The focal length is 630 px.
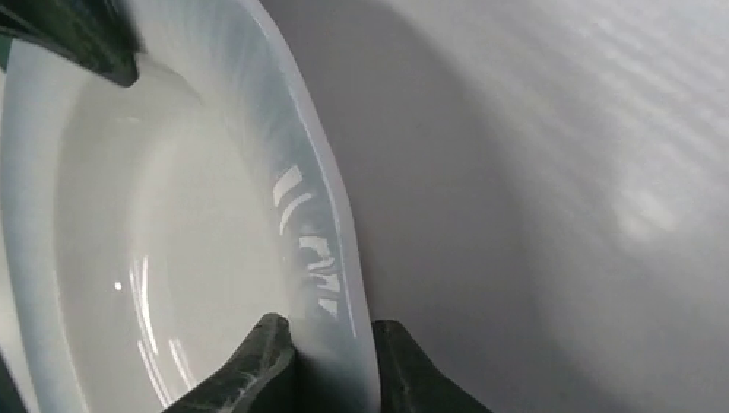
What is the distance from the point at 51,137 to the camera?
0.706ft

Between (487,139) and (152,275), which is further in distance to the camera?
(152,275)

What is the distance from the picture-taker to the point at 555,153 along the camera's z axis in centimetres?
12.6

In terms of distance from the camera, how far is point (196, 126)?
7.20 inches

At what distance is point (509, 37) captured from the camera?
13.1 cm

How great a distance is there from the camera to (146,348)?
0.732ft

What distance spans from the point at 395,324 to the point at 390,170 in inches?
1.60

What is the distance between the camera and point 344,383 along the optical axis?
0.11m

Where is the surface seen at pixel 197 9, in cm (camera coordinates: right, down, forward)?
(-3.7, -4.4, 14.2)

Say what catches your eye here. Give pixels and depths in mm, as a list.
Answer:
- plate [157, 199]: 206 mm

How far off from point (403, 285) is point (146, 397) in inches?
4.84

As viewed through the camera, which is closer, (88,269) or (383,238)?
(383,238)

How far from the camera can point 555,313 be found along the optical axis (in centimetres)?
13.0

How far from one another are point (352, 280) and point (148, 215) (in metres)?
0.13

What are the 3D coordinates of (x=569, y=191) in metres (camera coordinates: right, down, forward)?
(0.040, -0.003, 0.125)

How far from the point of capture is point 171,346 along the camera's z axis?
215 mm

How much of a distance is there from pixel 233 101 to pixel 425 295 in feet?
0.21

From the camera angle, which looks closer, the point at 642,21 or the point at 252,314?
the point at 642,21
